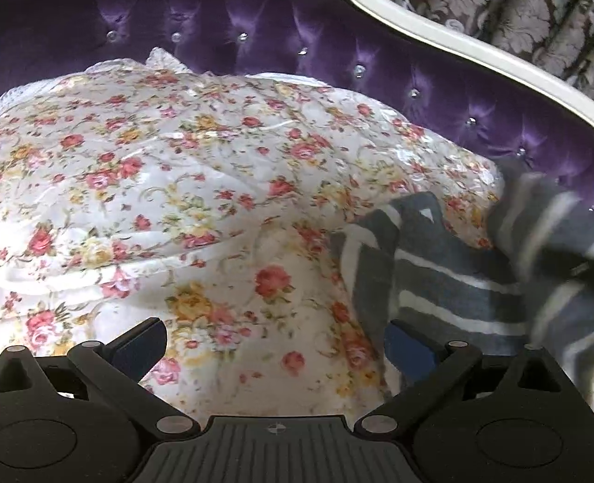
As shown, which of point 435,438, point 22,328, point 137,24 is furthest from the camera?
point 137,24

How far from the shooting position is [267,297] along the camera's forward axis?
0.219 metres

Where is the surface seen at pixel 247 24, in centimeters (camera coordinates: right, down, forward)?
(-7.1, -33.1, 45.0)

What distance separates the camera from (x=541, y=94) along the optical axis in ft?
1.310

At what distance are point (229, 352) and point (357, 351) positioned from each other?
8.0cm

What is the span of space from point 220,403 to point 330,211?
174 millimetres

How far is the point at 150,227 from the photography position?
238mm

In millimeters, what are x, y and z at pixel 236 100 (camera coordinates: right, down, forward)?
(-73, -176, 403)

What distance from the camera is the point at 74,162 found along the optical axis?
25.9cm

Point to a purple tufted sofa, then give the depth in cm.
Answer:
[234, 12], 43.7 cm

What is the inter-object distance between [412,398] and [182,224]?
0.702 ft

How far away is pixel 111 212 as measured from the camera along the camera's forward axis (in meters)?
0.237

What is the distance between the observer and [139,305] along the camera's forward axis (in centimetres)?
19.8

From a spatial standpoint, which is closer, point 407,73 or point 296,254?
point 296,254

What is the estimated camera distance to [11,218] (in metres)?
0.208

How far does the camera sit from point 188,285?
213 mm

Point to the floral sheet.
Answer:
(141,175)

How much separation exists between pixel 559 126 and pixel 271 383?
1.764ft

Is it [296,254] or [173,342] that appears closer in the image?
[173,342]
